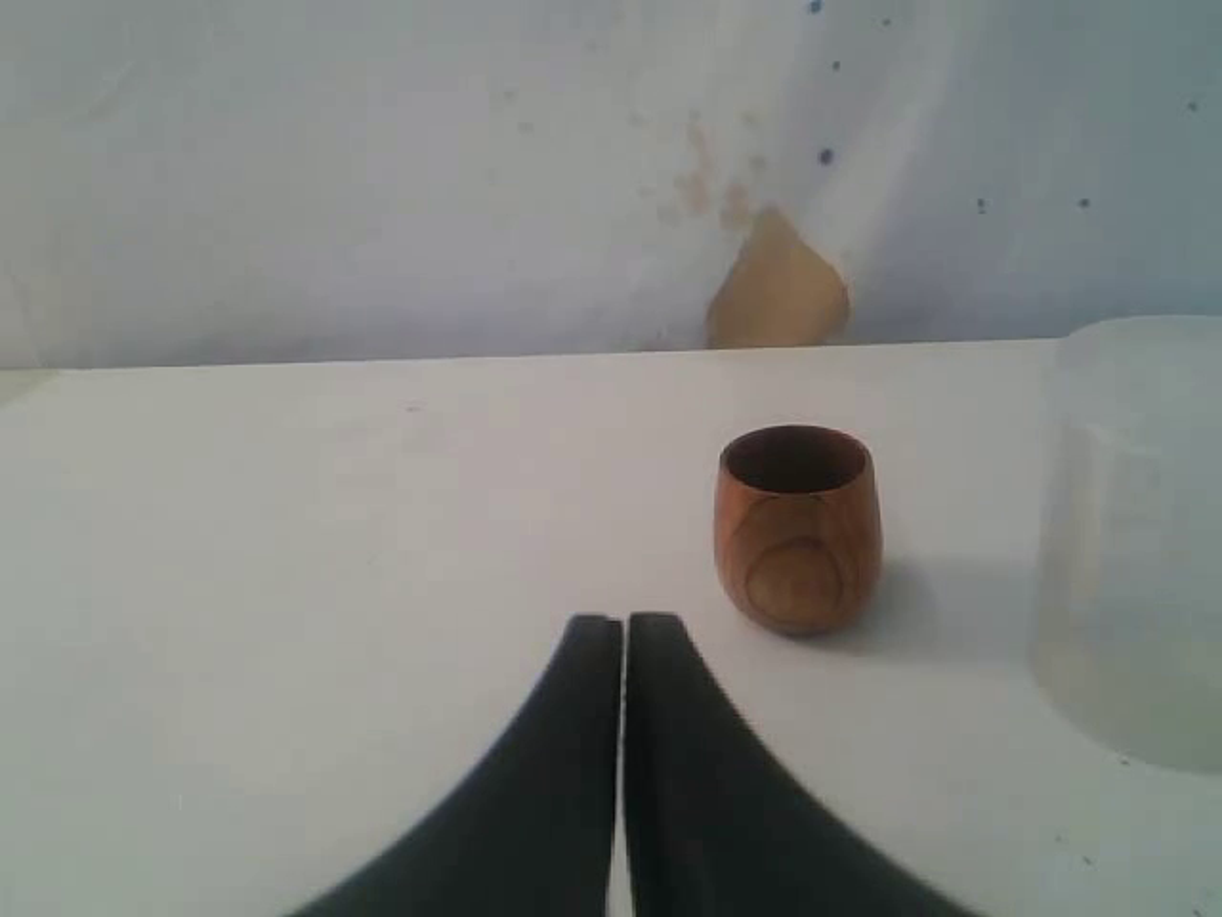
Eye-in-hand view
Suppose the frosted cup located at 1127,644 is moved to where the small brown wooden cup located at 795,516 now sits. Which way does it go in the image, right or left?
left
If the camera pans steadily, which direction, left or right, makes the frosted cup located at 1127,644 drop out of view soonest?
left
